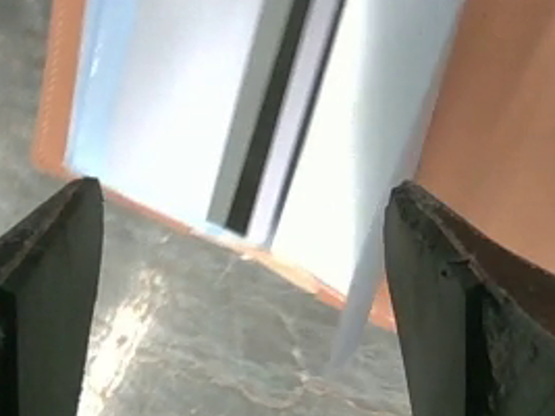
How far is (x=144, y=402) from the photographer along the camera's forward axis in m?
0.28

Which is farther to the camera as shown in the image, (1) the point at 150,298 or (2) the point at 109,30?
(1) the point at 150,298

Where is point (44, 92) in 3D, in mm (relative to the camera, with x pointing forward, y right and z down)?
(249, -73, -36)

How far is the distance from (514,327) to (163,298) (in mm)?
188

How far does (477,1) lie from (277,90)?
0.06 metres

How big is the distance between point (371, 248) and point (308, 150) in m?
0.03

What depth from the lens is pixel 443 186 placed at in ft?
0.68

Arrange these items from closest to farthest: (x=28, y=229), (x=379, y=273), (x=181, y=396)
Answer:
(x=28, y=229) < (x=379, y=273) < (x=181, y=396)

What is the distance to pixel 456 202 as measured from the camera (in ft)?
0.68

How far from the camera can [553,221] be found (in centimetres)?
20.0

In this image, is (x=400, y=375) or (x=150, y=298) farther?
(x=150, y=298)

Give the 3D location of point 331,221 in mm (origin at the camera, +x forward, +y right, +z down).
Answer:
(219, 14, 3)

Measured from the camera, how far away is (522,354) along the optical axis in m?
0.08

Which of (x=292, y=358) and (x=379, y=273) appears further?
(x=292, y=358)

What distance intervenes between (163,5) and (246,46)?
26 millimetres

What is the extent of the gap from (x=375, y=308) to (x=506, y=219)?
0.05m

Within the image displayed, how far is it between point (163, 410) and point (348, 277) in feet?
0.31

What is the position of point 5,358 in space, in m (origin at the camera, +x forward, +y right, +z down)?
(0.093, -0.031, 0.017)

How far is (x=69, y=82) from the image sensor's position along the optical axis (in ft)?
0.79

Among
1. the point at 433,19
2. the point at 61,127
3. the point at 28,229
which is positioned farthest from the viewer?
the point at 61,127

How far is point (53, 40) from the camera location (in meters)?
0.24

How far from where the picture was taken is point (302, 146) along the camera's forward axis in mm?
214

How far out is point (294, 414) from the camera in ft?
0.84
